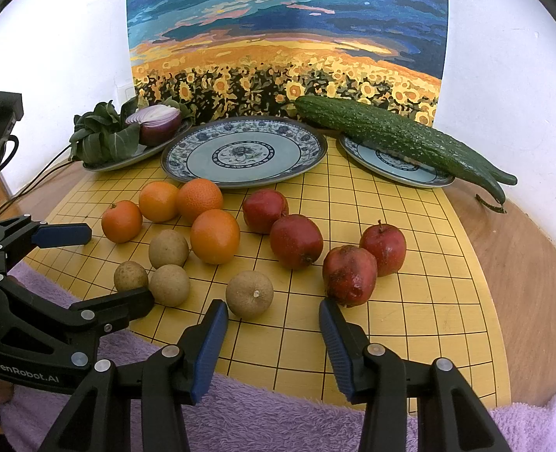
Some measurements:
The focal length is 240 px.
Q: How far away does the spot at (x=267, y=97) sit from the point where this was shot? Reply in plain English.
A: In camera coordinates, the spot at (x=267, y=97) has a depth of 12.4in.
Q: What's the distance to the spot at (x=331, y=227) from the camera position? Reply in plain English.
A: The depth at the spot at (x=331, y=227) is 6.8in.
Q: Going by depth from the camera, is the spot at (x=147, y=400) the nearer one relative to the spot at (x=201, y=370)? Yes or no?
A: yes
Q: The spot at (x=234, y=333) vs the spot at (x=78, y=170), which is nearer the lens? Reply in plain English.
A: Looking at the spot at (x=234, y=333) and the spot at (x=78, y=170), what sits nearer the lens is the spot at (x=234, y=333).
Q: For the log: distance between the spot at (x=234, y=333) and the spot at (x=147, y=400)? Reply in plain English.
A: As the crow flies, the spot at (x=234, y=333) to the spot at (x=147, y=400) is 2.8in.
